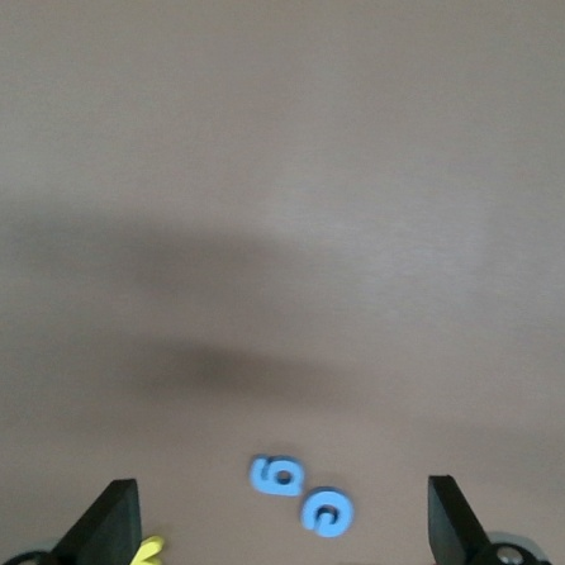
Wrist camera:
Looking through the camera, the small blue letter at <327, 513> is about 31.9cm away.
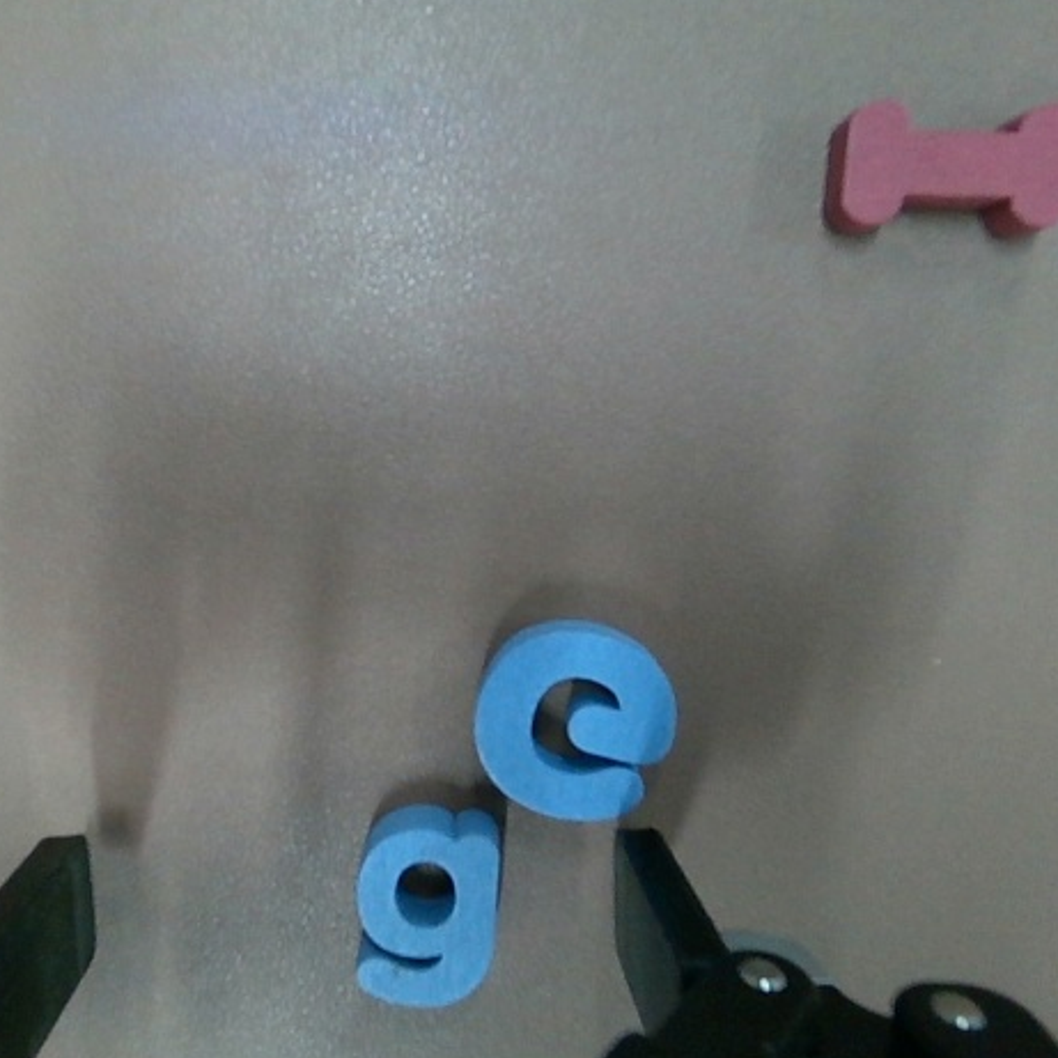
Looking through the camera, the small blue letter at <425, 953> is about 14.8cm away.
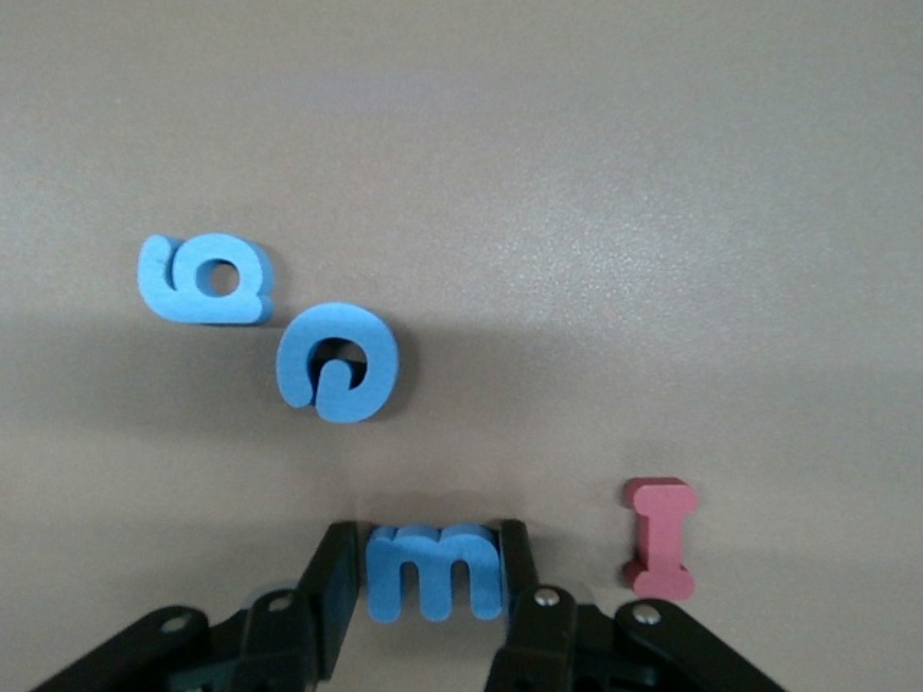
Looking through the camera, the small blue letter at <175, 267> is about 14.4cm away.
